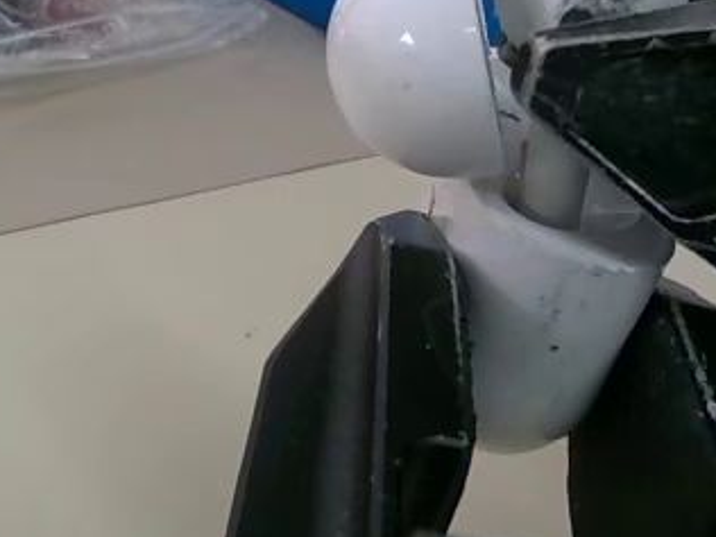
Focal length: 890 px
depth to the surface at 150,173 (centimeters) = 32.3
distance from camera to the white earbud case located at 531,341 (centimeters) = 7.4
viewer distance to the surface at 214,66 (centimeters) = 41.4
